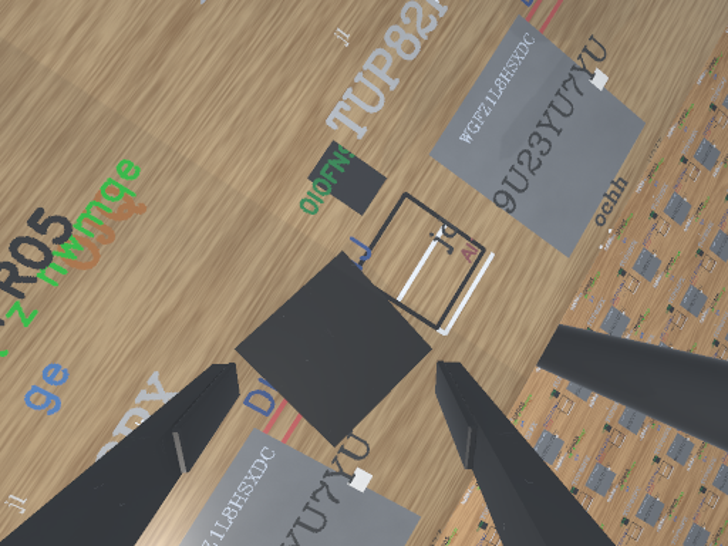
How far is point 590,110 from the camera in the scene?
9.12 inches

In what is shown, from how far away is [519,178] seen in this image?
0.729ft

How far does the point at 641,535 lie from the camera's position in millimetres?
1038

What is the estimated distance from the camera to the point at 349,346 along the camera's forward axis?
0.645 ft

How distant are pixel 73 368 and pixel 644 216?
5.193ft

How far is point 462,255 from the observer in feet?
0.71

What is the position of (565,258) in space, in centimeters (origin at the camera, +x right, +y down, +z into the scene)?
(17.4, -1.3, 22.8)

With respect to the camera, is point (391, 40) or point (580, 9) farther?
point (580, 9)

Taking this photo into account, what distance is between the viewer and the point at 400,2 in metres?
0.21

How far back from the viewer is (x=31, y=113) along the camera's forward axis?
0.17 meters

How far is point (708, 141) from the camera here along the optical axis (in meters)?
1.08

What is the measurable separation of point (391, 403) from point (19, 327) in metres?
0.26

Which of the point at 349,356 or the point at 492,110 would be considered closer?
the point at 349,356

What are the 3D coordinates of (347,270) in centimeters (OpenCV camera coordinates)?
(-1.2, -0.2, 19.6)

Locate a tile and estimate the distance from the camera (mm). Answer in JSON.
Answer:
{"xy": [334, 349], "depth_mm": 195}

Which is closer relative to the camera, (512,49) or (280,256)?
(280,256)

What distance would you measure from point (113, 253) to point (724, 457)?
6.727ft

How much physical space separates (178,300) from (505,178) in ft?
0.88
